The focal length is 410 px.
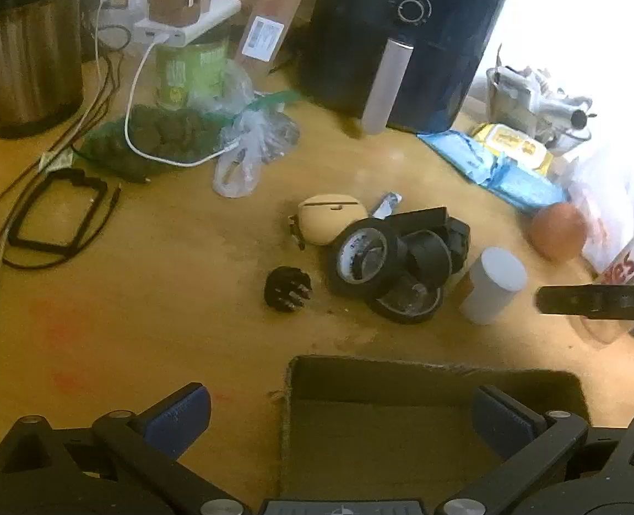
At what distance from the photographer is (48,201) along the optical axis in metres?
0.371

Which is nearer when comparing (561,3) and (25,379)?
(25,379)

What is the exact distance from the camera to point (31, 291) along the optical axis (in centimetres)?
30.4

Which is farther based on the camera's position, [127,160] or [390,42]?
[390,42]

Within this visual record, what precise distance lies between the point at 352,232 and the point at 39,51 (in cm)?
45.9

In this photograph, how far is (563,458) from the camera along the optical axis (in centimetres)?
6.8

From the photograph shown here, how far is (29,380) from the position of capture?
0.256 metres

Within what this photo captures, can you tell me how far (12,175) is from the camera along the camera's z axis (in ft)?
1.266

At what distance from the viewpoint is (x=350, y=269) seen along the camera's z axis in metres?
0.364

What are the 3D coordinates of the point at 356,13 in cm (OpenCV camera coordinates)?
(4.5, -31.7, 46.1)

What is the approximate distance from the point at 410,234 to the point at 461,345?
4.73 inches

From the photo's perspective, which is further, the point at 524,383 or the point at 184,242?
the point at 184,242

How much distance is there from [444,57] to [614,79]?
521 mm

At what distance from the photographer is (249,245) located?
387mm

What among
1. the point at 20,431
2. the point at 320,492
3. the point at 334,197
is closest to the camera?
the point at 20,431

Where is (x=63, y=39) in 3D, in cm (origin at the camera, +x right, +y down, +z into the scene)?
(-33.4, -29.3, 40.5)

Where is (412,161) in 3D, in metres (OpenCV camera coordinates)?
(0.130, -0.135, 0.544)

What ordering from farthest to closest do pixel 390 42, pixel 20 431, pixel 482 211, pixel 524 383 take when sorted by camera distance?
pixel 482 211, pixel 390 42, pixel 524 383, pixel 20 431

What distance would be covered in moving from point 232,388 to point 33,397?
16.5cm

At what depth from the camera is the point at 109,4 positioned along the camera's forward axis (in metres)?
0.661

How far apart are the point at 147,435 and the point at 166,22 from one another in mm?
441

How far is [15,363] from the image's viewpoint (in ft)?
0.853

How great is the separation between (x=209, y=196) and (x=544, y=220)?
40.2 cm
